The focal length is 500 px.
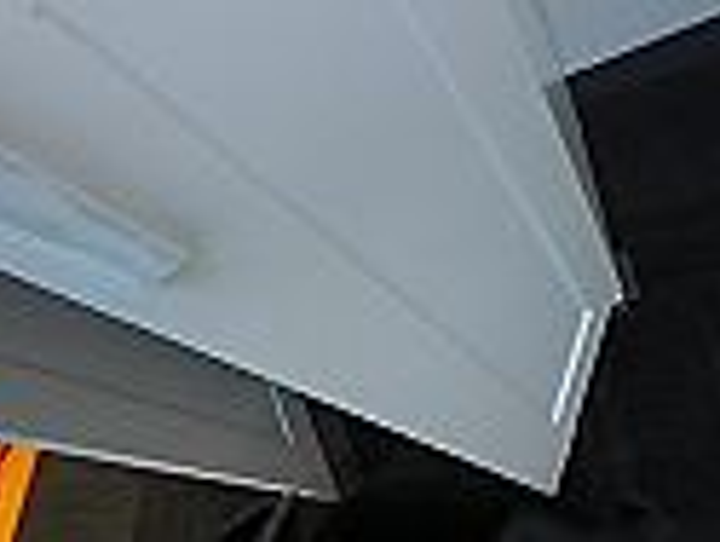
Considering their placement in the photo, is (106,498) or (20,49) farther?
(106,498)

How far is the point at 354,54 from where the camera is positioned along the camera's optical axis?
35.6 centimetres

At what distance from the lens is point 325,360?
37.7 cm

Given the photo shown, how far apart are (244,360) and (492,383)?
37.3 cm

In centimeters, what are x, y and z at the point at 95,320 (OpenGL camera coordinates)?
(-41.5, -7.7, -79.7)

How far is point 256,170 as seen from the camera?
12.13 inches

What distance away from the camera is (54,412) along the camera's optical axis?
65.3 cm

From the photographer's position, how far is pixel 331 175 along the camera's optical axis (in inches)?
14.00

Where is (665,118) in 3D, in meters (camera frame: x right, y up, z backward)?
(0.660, 0.330, -1.068)

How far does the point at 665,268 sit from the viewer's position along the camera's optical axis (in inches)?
37.24

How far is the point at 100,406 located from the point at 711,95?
50.37 inches

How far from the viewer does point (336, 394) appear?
0.393 meters

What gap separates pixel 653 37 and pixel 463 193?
0.991 metres

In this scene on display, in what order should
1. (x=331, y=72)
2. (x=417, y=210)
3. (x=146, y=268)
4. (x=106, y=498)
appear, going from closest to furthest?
(x=146, y=268) < (x=331, y=72) < (x=417, y=210) < (x=106, y=498)

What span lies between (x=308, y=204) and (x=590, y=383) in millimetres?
800

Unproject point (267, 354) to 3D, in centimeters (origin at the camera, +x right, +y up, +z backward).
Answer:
(-6.1, -5.5, -33.5)

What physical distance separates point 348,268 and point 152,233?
167mm

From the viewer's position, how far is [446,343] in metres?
0.507

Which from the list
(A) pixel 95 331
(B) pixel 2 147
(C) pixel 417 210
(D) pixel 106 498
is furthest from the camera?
(D) pixel 106 498

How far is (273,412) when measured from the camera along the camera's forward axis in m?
1.066

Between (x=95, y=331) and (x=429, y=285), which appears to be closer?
(x=429, y=285)

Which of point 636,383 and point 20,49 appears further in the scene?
point 636,383

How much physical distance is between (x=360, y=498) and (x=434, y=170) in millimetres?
871
